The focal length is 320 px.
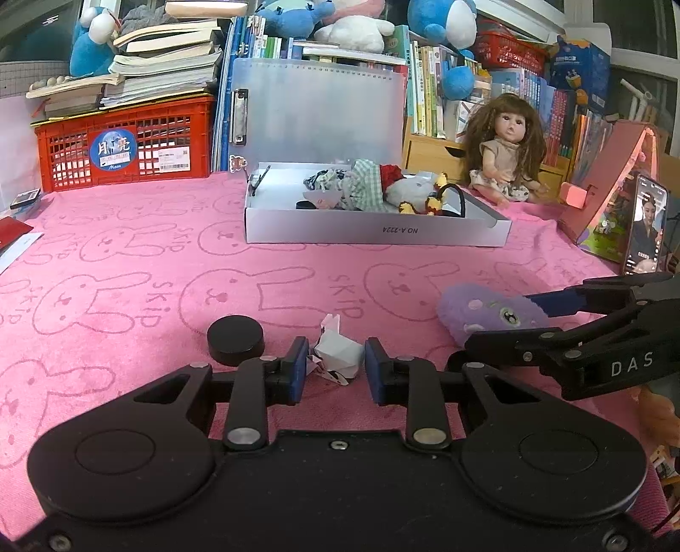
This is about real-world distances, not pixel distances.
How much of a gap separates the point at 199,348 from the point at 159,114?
45.2 cm

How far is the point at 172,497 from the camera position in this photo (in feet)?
0.126

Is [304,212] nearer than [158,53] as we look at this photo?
Yes

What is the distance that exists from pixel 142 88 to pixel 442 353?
1.845 ft

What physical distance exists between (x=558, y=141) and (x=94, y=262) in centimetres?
98.3

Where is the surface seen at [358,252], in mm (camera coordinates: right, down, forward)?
(18, -14, 291)

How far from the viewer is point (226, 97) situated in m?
0.453

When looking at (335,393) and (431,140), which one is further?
(431,140)

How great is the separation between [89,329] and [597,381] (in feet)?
0.892

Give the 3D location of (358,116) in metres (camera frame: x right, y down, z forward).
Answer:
(0.036, -0.273, 0.527)

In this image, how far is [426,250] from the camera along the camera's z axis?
1.020ft

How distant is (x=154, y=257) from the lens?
24.6 centimetres

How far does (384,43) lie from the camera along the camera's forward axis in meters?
0.557

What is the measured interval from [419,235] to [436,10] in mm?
553

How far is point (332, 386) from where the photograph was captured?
15.3cm

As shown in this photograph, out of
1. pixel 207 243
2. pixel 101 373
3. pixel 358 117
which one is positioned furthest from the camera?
pixel 358 117

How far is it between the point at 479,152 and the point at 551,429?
0.617 m

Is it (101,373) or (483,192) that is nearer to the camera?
(101,373)

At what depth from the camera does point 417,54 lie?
0.545 metres

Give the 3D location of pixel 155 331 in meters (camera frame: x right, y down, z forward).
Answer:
(-0.114, 0.040, 0.172)

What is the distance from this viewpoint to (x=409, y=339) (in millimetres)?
195

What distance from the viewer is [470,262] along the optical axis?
30.0 centimetres

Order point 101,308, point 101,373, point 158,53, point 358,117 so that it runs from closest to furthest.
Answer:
point 101,373, point 101,308, point 158,53, point 358,117
